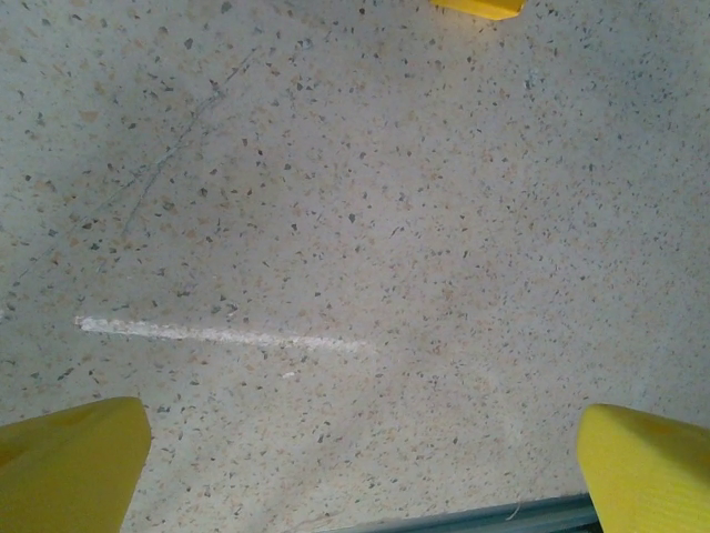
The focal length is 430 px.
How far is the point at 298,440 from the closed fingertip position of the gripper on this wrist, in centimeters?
15.5

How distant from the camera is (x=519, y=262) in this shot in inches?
10.11

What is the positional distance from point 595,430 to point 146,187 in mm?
162

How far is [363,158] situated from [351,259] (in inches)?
1.89

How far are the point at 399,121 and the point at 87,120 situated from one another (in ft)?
0.408

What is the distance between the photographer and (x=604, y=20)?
225 mm

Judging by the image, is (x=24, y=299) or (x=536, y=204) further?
(x=536, y=204)

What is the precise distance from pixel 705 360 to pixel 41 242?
0.511 meters

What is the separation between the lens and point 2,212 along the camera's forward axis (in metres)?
0.148

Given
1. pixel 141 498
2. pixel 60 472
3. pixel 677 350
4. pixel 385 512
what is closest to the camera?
pixel 60 472

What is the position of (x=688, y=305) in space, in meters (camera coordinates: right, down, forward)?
(0.276, 0.033, 0.354)

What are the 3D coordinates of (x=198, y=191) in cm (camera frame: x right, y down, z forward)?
(-6.2, -3.0, 17.1)

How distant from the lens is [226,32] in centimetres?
15.7

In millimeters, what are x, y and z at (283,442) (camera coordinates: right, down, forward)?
(-38, 94, 229)

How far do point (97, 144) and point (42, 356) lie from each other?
0.282 feet

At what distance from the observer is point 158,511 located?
21.1 cm

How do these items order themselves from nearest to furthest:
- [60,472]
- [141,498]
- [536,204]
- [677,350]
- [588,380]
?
[60,472] < [141,498] < [536,204] < [588,380] < [677,350]

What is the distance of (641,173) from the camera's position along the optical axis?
27.7cm

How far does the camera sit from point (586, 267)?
28.3 centimetres

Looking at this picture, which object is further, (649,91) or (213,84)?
(649,91)

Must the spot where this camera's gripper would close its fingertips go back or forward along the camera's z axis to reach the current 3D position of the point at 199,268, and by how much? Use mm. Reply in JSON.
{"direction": "forward", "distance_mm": 88}

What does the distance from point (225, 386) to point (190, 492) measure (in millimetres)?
62

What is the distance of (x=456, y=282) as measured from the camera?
242 millimetres

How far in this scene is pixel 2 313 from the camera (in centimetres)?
15.7

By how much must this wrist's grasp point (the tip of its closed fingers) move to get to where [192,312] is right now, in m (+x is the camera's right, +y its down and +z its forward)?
(-0.071, -0.014, 0.093)

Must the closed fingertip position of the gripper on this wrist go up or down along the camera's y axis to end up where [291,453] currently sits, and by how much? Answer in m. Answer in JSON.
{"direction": "down", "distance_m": 0.068}

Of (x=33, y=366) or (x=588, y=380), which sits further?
(x=588, y=380)
